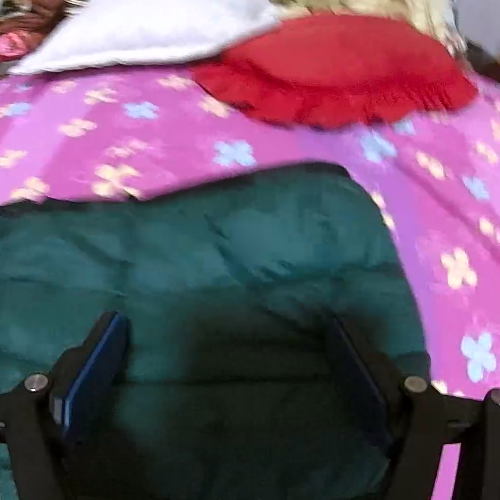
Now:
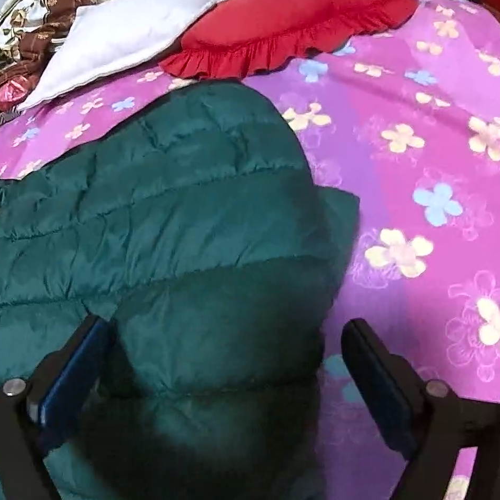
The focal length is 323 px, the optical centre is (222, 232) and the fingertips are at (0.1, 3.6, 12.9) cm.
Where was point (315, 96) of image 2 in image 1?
[376, 183]
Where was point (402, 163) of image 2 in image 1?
[456, 302]
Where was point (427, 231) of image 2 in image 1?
[465, 386]
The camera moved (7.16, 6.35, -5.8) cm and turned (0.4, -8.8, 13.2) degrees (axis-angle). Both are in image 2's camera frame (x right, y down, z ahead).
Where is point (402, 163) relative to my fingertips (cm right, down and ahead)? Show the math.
Same point in image 1: (456, 302)
Lens distortion: too large to triangulate
Depth by eye ≈ 22.2 cm
Right of the camera ≈ 14.2 cm
Down from the camera ≈ -5.4 cm
Offset = (right, down, depth) − fingertips = (14.2, -5.4, 22.2) − (0.1, 3.6, 12.9) = (14.1, -9.0, 9.3) cm
Would closing now pinch that exact spot? no
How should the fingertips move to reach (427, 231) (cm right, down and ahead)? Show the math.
Same point in image 1: (465, 386)
Lens distortion: too large to triangulate
Depth by eye ≈ 18.3 cm
Right of the camera ≈ 13.6 cm
Down from the camera ≈ 0.0 cm
Offset = (right, down, depth) − fingertips = (13.6, 0.0, 18.3) − (0.1, 3.6, 12.9) = (13.5, -3.6, 5.4) cm
Would closing now pinch that exact spot? no
